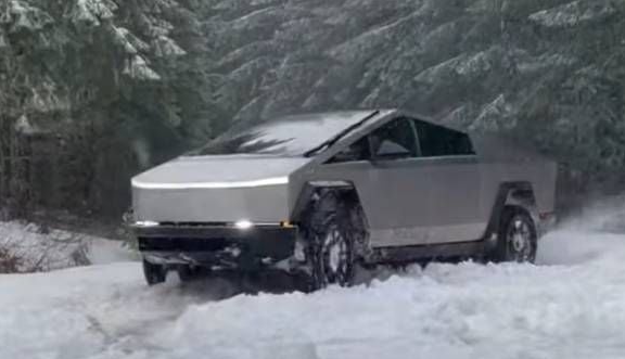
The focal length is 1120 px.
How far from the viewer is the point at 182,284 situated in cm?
973

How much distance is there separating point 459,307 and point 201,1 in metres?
15.6

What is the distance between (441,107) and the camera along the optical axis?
940 inches

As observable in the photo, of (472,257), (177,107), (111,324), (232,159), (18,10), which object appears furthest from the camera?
(177,107)

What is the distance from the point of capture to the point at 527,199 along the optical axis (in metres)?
11.4

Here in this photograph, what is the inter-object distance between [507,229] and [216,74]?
24.1 m

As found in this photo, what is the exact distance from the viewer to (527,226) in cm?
1136

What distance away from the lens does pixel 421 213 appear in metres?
10.1

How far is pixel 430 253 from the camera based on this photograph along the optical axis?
1030 cm

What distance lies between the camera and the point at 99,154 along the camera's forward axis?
25.0 metres

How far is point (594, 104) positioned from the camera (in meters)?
19.8

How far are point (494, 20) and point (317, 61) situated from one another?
29.5 ft

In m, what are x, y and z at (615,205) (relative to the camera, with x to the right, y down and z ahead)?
(5.61, 0.48, 20.59)

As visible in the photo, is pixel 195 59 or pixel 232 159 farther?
pixel 195 59

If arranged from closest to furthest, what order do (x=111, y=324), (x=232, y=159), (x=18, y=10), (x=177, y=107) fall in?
(x=111, y=324) → (x=232, y=159) → (x=18, y=10) → (x=177, y=107)

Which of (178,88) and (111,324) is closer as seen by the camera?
(111,324)

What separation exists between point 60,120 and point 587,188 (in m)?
9.86

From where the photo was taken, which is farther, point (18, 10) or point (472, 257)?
point (18, 10)

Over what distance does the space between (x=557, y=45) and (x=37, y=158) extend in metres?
10.3

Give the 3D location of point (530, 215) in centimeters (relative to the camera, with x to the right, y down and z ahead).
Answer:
(223, 37, 1143)

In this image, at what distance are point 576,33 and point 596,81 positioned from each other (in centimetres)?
101

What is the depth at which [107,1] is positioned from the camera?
1898 centimetres

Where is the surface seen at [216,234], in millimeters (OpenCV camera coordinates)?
(-753, 434, 8772)
